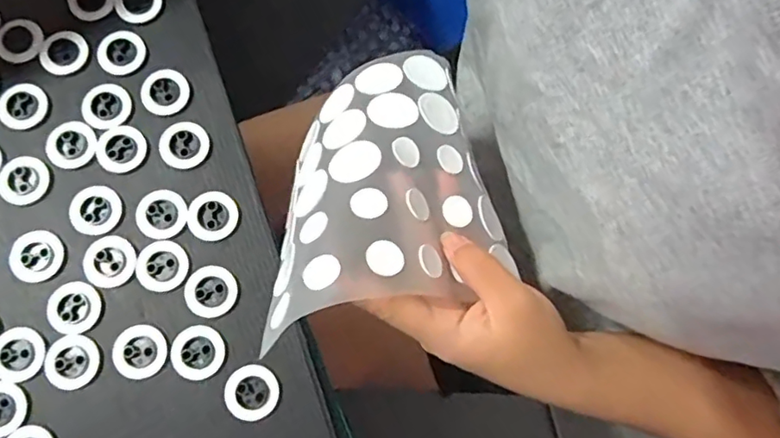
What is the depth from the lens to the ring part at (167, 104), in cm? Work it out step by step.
Edges: (140, 92), (191, 92)
True size across the line of sight ≈ 3.0 cm
Apparent size = 191 - 140 = 51 px
Focal length ≈ 560 px
Distance from the camera = focal length × true size / apparent size = 560 × 3.0 / 51 = 32.9 cm
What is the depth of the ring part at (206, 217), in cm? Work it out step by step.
Edges: (187, 216), (240, 216)
True size across the line of sight ≈ 3.0 cm
Apparent size = 240 - 187 = 53 px
Distance from the camera = focal length × true size / apparent size = 560 × 3.0 / 53 = 31.7 cm
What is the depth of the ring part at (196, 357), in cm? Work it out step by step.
Edges: (198, 325), (197, 381)
True size across the line of sight ≈ 3.1 cm
Apparent size = √((198 - 197)² + (381 - 325)²) = 56 px
Distance from the camera = focal length × true size / apparent size = 560 × 3.1 / 56 = 31.0 cm
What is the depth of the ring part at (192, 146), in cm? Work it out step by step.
Edges: (158, 145), (210, 145)
True size across the line of sight ≈ 3.1 cm
Apparent size = 210 - 158 = 52 px
Distance from the camera = focal length × true size / apparent size = 560 × 3.1 / 52 = 33.4 cm
